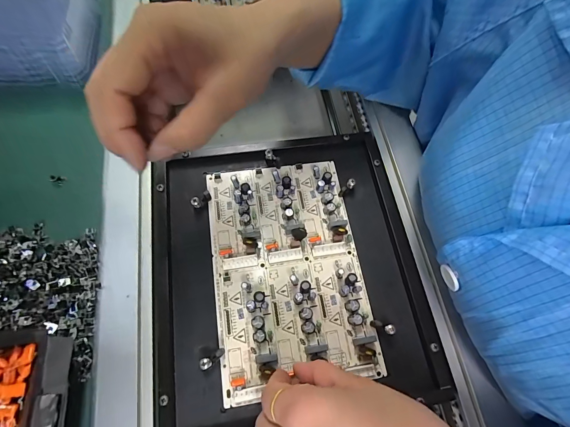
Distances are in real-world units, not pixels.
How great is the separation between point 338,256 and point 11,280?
0.931ft

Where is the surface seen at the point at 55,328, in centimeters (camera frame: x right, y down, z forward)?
(-18.5, 9.3, 24.2)

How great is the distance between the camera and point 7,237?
0.870 ft

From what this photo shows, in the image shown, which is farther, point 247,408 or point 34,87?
point 34,87

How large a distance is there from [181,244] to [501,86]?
0.887 ft

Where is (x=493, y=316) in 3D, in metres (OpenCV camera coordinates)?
(0.134, 0.066, 0.192)

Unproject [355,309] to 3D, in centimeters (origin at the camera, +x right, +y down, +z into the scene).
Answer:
(6.2, 8.5, 26.3)

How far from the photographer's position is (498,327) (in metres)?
0.192

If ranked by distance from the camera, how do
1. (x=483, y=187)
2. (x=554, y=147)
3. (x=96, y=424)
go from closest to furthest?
1. (x=554, y=147)
2. (x=483, y=187)
3. (x=96, y=424)

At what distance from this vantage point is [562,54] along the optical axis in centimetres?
16.9

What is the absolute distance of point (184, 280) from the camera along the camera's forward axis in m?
0.268

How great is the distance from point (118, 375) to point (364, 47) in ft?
1.110

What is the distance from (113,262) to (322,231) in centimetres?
19.3

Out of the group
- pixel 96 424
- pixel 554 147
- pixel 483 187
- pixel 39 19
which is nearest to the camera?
pixel 554 147

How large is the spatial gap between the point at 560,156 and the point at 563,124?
0.017 m

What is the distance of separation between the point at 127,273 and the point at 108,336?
0.052 m

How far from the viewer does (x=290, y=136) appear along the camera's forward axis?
1.567ft

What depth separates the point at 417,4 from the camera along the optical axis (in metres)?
0.251

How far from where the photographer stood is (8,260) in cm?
25.5

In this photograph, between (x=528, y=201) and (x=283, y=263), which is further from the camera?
(x=283, y=263)

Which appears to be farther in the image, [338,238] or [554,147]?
[338,238]

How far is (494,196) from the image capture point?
0.190m

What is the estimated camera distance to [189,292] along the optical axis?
0.267m
